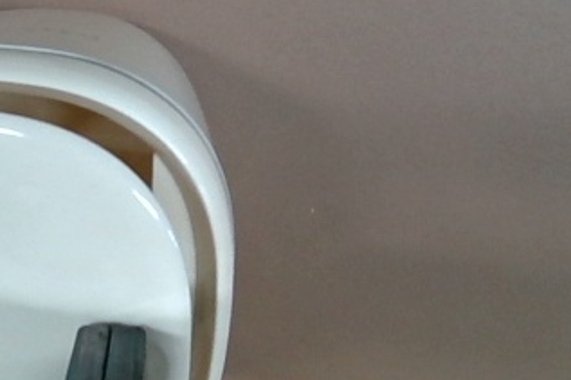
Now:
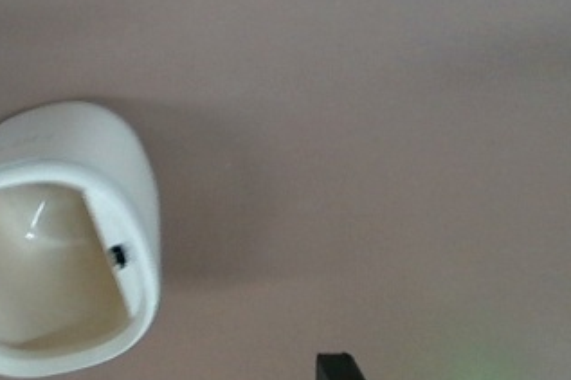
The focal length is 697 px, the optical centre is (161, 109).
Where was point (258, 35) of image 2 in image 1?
[449, 26]
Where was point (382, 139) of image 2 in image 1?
[557, 254]
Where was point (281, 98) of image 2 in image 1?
[441, 139]
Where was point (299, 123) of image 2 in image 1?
[450, 188]
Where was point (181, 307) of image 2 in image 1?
out of view
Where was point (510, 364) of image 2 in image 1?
out of view
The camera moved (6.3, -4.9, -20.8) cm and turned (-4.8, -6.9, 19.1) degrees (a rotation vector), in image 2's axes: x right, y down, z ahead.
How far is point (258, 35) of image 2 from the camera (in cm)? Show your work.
Same point in image 1: (449, 26)
Lens distortion: small
Without the rotation = (449, 26) rotated by (4.8, 6.9, -19.1) degrees = (501, -151)
Disparity in x = 501 - 258 = 243 px
Pixels from centre = 501 - 161 = 340 px
Depth = (focal length * move right - pixels from centre * move ahead) / disparity = (697 * 6.3 - 340 * (-20.8)) / 243 = (4391.1 - (-7072)) / 243 = 11463.1 / 243 = 47.2 cm
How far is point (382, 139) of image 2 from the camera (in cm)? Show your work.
Same point in image 1: (557, 254)
Lens distortion: small
Without the rotation = (557, 254) rotated by (4.8, 6.9, -19.1) degrees = (691, 43)
Disparity in x = 691 - 382 = 309 px
Pixels from centre = 691 - 161 = 530 px
Depth = (focal length * move right - pixels from centre * move ahead) / disparity = (697 * 6.3 - 530 * (-20.8)) / 309 = (4391.1 - (-11024)) / 309 = 15415.1 / 309 = 49.9 cm
